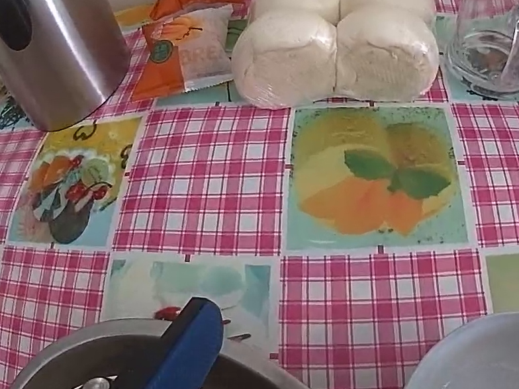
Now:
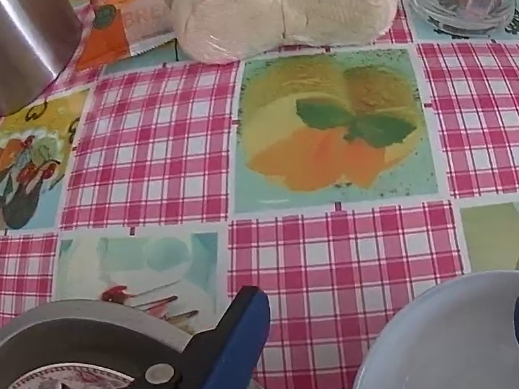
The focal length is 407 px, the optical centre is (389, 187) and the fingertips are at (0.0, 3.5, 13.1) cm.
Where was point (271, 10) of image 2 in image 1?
[325, 66]
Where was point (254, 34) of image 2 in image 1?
[307, 85]
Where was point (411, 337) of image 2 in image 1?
[447, 365]
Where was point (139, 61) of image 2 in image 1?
[192, 98]
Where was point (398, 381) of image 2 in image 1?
out of view
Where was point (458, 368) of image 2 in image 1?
out of view
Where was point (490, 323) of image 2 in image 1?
[516, 355]
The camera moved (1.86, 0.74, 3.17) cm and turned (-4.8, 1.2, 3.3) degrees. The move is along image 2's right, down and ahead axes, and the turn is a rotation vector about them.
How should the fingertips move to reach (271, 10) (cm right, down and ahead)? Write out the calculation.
In image 1: (325, 66)
Lens distortion: too large to triangulate
Estimated depth: about 22.3 cm
Right of the camera: about -7.2 cm
Down from the camera: about -10.8 cm
Offset = (right, down, depth) - fingertips = (-7.2, -10.8, 22.3) - (0.0, 3.5, 13.1) = (-7.2, -14.3, 9.2) cm
Between the fingers? no
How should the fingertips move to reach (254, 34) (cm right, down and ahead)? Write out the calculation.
In image 1: (307, 85)
Lens distortion: too large to triangulate
Estimated depth: about 23.6 cm
Right of the camera: about -8.6 cm
Down from the camera: about -9.8 cm
Offset = (right, down, depth) - fingertips = (-8.6, -9.8, 23.6) - (0.0, 3.5, 13.1) = (-8.6, -13.3, 10.5) cm
Between the fingers? no
